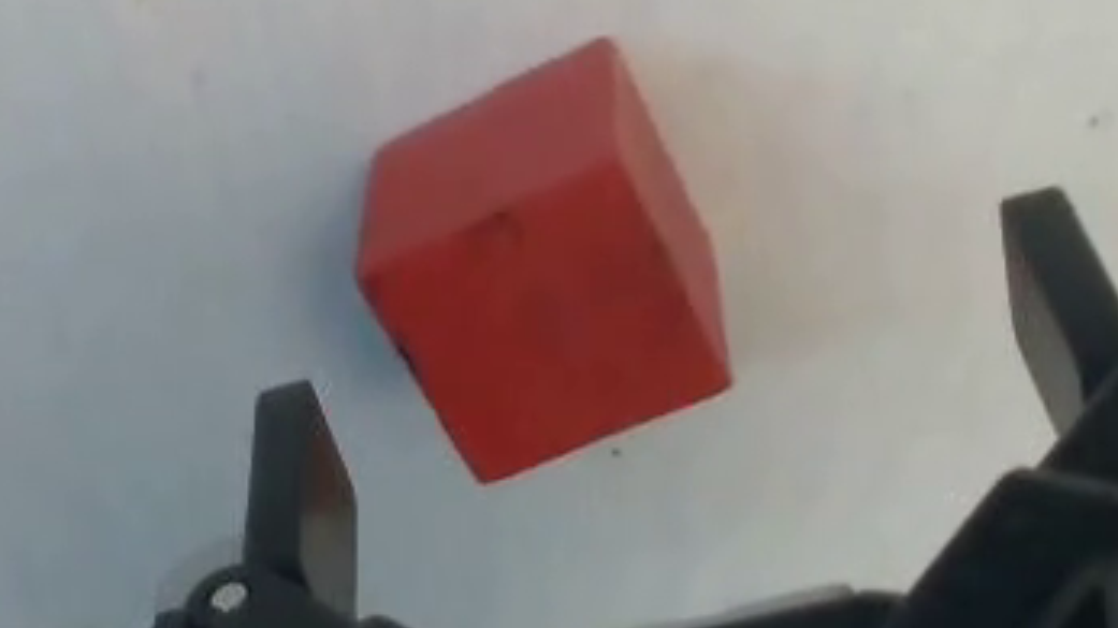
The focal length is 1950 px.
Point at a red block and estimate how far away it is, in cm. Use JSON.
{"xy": [536, 272], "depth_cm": 31.8}
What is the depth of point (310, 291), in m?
0.382
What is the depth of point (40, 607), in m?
0.436
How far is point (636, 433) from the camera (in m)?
0.399
